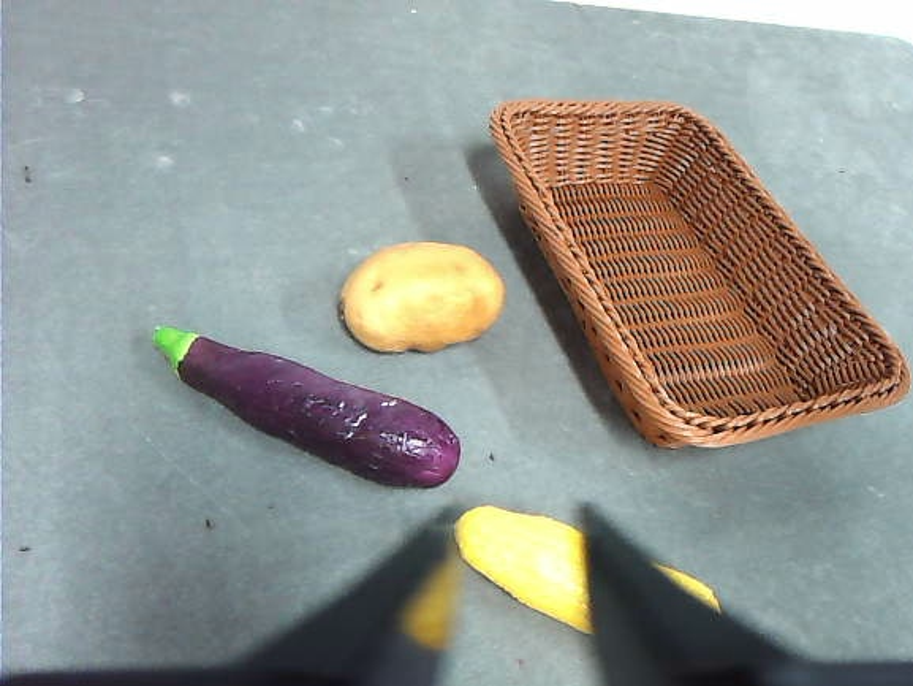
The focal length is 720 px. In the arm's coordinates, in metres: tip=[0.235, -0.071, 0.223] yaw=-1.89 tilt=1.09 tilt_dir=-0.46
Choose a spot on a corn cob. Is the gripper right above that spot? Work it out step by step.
Corn cob: at (530, 563)
Where the gripper would land: below the image
Error right in the image: about 0.052 m
Error up in the image: about 0.086 m
Image right, in the arm's axes = (cos(yaw), sin(yaw)) = (cos(-1.89), sin(-1.89)) = (-0.314, -0.949)
Image up, in the arm's axes = (-sin(yaw), cos(yaw)) = (0.949, -0.314)
Move = error right * image right + error up * image up = 0.052 * (-0.314, -0.949) + 0.086 * (0.949, -0.314) = (0.065, -0.076) m
New position = tip + move = (0.235, -0.071) + (0.065, -0.076) = (0.300, -0.147) m
Distance to move = sqrt(0.065^2 + (-0.076)^2) = 0.100 m
Lined up (within 0.02 m)? 0.100 >= 0.02, so no
